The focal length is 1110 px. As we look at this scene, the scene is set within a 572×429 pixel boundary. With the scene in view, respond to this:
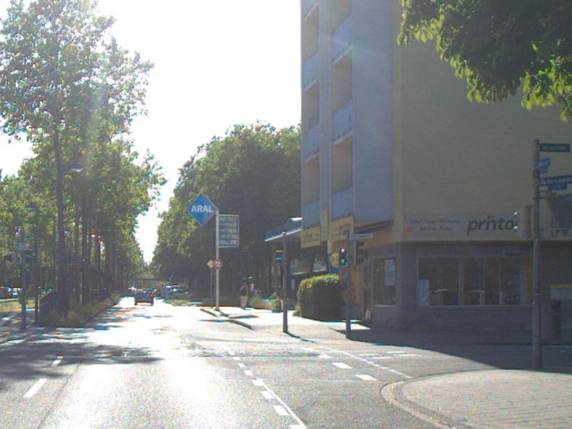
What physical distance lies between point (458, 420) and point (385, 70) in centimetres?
2932

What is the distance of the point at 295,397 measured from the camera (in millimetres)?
15294

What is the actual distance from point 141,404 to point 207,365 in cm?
714

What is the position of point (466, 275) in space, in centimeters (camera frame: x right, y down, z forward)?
(775, 252, 4879)

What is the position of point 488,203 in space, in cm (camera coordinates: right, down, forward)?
(712, -37, 4023)

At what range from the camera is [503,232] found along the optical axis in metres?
40.2

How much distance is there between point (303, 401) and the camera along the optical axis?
1485 centimetres

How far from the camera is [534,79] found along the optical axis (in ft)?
47.9

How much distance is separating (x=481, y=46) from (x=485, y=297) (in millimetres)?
28620

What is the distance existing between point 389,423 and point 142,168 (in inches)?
2464

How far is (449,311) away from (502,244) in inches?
120

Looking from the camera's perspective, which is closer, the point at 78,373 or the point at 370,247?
the point at 78,373

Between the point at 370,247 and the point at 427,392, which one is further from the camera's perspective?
the point at 370,247

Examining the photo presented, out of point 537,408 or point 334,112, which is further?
point 334,112

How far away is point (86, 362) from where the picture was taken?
21.7 metres

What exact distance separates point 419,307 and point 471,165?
205 inches

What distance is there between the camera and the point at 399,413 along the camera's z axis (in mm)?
13445

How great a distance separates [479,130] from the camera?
40365 millimetres

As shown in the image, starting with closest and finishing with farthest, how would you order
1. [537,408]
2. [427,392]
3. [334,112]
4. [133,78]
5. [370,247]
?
[537,408] < [427,392] < [370,247] < [334,112] < [133,78]

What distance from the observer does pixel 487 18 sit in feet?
43.5

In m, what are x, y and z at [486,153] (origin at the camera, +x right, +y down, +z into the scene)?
(7.05, -2.03, 40.34)

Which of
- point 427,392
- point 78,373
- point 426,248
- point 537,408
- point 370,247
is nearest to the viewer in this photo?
point 537,408

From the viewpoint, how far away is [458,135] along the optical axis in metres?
40.2
